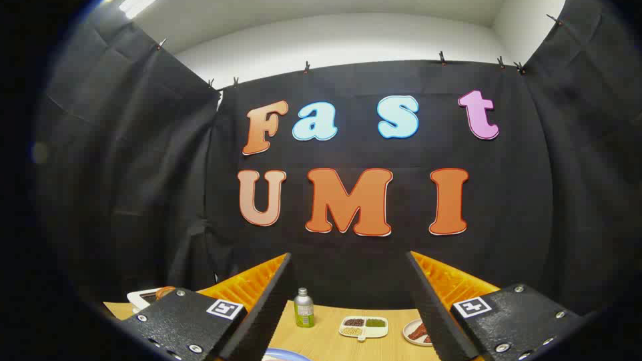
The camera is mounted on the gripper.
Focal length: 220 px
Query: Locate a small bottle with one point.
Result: <303, 307>
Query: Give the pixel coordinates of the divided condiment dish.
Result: <364, 327>
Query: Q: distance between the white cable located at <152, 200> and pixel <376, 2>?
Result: I don't see any white cable in this image.
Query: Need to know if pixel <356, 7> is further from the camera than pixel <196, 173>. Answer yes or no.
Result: Yes.
